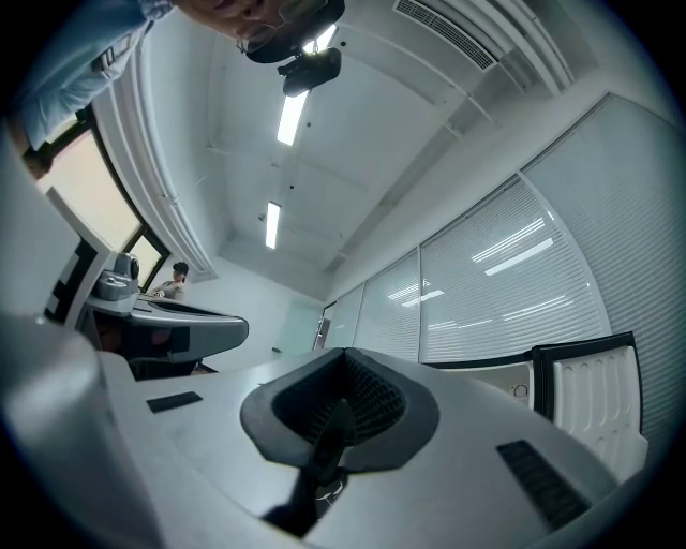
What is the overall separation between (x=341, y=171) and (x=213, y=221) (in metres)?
2.894

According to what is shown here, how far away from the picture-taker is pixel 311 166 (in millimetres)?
2154

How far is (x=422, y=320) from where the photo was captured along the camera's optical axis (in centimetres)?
116.3

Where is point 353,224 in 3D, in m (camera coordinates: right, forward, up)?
(0.130, 2.920, 0.805)

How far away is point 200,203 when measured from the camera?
7.291 ft

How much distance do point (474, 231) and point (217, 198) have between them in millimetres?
4024

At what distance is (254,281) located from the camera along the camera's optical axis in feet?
12.144

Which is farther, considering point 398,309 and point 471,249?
point 398,309

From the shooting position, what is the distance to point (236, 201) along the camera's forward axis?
2917 mm

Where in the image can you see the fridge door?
(590, 391)

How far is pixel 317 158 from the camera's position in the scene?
2.024 m

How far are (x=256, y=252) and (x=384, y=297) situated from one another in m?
3.645

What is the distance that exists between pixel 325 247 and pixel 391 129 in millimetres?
2655

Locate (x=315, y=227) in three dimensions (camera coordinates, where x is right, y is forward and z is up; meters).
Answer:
(-0.624, 3.233, 0.830)

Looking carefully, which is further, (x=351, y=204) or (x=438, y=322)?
(x=351, y=204)

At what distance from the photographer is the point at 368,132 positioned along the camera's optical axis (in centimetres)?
161.6

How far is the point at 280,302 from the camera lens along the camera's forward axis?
377.2cm
